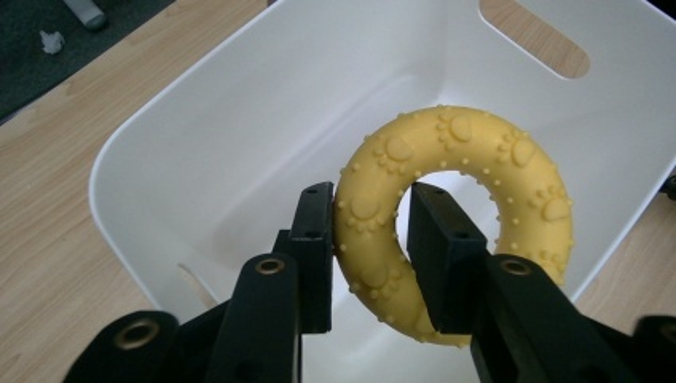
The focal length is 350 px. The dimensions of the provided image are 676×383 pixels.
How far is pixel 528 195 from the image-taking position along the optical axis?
0.264ft

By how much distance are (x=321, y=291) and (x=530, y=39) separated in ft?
1.27

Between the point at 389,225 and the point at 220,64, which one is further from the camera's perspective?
the point at 220,64

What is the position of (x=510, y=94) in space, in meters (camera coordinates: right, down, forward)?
(0.135, -0.076, 0.268)

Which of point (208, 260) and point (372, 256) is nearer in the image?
point (372, 256)

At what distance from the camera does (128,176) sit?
0.519ft

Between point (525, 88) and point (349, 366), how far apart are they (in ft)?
0.80

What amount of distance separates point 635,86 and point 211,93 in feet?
0.78

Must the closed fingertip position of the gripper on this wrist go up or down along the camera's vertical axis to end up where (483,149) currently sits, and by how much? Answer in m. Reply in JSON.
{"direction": "up", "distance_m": 0.018}

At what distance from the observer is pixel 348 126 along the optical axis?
12.06 inches

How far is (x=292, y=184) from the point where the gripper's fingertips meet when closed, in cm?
18.4

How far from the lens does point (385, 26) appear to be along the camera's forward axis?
254 mm

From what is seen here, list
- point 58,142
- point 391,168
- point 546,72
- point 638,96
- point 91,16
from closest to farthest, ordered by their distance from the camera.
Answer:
point 391,168, point 638,96, point 546,72, point 58,142, point 91,16

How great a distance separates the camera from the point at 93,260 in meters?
0.28

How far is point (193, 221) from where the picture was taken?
9.34 inches

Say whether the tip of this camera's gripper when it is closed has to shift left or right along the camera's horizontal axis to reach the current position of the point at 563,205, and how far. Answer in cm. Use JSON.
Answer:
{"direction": "right", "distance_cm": 4.2}

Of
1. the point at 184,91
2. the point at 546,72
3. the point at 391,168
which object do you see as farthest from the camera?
the point at 546,72

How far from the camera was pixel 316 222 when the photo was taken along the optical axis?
0.08 meters

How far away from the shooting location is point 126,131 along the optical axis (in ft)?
0.48

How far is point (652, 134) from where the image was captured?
187mm

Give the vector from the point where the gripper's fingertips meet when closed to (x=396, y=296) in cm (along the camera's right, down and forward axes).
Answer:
(0.4, 1.8, -3.0)

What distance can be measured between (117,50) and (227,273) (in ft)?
0.82

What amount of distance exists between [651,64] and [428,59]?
153mm

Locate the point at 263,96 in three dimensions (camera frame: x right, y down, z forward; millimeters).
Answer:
(-45, -58, 210)

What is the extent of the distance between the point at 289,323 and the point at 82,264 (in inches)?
11.85

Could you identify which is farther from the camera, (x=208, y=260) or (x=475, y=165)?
(x=208, y=260)

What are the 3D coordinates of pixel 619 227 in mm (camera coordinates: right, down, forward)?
(116, 15, 141)
